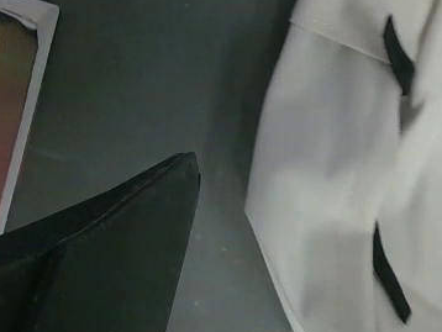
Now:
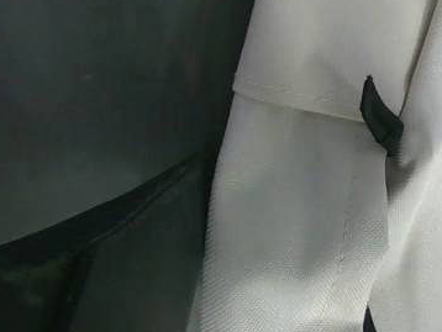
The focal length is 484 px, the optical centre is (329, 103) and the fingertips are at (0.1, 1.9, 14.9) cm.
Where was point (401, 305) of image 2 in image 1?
[407, 236]
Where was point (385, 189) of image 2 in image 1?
[398, 122]
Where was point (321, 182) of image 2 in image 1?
[350, 101]
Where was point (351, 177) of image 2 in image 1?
[373, 102]
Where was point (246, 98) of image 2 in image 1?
[299, 27]
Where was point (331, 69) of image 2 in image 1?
[365, 19]
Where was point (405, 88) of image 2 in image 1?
[420, 42]
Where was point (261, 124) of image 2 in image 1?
[308, 49]
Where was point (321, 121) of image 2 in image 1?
[354, 56]
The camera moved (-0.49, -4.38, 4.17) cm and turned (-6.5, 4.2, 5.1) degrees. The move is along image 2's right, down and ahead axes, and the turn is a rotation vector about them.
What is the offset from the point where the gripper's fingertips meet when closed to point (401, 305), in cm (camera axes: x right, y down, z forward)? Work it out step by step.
Same point in image 1: (407, 236)
Lens distortion: small
Without the rotation = (407, 236) rotated by (6.5, -4.2, -5.1) degrees = (378, 172)
Parallax in y = 172 − 305 = -133 px
Pixels from centre = 172 − 103 = 69 px
Depth = (focal length × move down − pixels from centre × move ahead) / parallax = (484 × (-4.38) − 69 × 4.17) / (-133) = (-2119.92 − 287.73) / (-133) = -2407.65 / (-133) = 18.1 cm
Right of the camera = (x − centre x) × depth / focal length = (401 − 329) × 18.1 / 484 = 2.7 cm
Down from the camera = (y − centre y) × depth / focal length = (305 − 103) × 18.1 / 484 = 7.6 cm
Offset = (right, down, depth) − fingertips = (2.7, 7.6, 18.1) − (0.1, 1.9, 14.9) = (2.6, 5.7, 3.2) cm
Would closing now pinch that exact spot? no
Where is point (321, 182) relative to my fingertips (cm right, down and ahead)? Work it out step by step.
Same point in image 1: (350, 101)
Lens distortion: small
Without the rotation = (350, 101) rotated by (6.5, -4.2, -5.1) degrees = (312, 46)
Parallax in y = 46 − 182 = -136 px
Pixels from centre = 46 − 103 = -57 px
Depth = (focal length × move down − pixels from centre × move ahead) / parallax = (484 × (-4.38) − (-57) × 4.17) / (-136) = (-2119.92 − (-237.69)) / (-136) = -1882.23 / (-136) = 13.8 cm
Right of the camera = (x − centre x) × depth / focal length = (321 − 329) × 13.8 / 484 = -0.2 cm
Down from the camera = (y − centre y) × depth / focal length = (182 − 103) × 13.8 / 484 = 2.3 cm
Offset = (right, down, depth) − fingertips = (-0.2, 2.3, 13.8) − (0.1, 1.9, 14.9) = (-0.3, 0.4, -1.1) cm
Would closing now pinch that exact spot? yes
